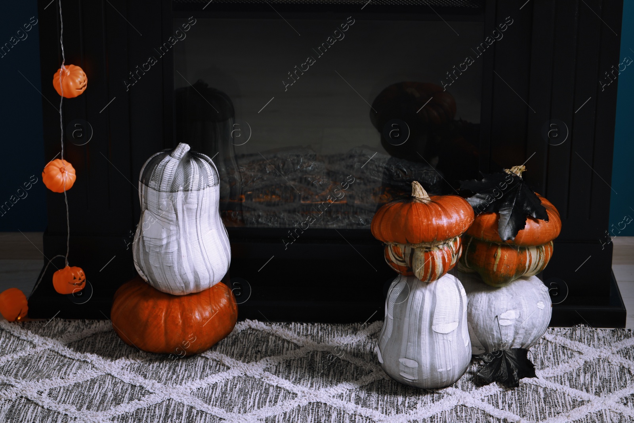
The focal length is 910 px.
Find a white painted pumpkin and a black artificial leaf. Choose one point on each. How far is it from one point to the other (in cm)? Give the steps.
White painted pumpkin: pixel (180, 222), depth ≈ 168.5 cm
Black artificial leaf: pixel (505, 201), depth ≈ 170.2 cm
Gap across the image ≈ 60.3 cm
Depth gap = 170.2 - 168.5 = 1.7 cm
Distance = sqrt(gap across the image^2 + depth gap^2) = sqrt(60.3^2 + 1.7^2) = 60.3 cm
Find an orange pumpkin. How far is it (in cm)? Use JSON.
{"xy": [172, 317], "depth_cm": 171.2}
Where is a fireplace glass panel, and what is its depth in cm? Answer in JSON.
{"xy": [329, 113], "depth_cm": 190.6}
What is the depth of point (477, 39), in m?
1.846
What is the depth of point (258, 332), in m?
1.857
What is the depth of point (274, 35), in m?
1.864
